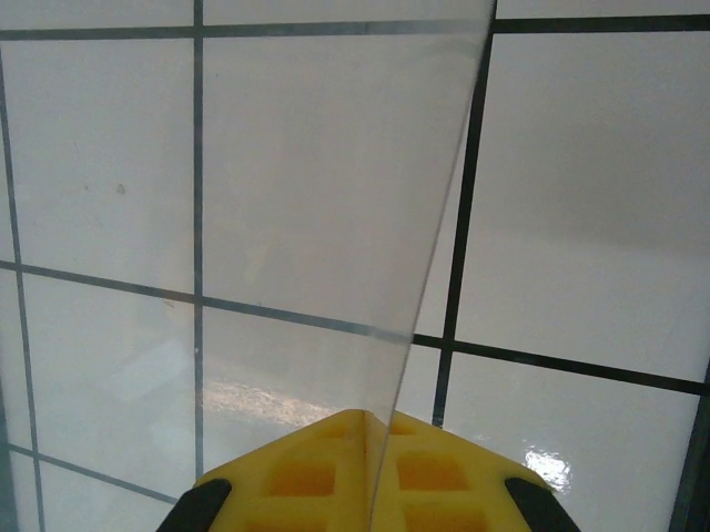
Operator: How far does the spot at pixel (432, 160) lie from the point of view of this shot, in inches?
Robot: 5.5 in
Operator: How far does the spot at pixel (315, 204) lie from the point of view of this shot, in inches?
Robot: 6.0 in
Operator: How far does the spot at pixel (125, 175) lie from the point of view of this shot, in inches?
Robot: 6.9 in
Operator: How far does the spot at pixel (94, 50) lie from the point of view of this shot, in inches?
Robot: 6.6 in
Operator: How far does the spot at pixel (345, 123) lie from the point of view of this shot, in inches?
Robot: 5.7 in
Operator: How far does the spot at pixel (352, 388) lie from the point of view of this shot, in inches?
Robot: 6.4 in
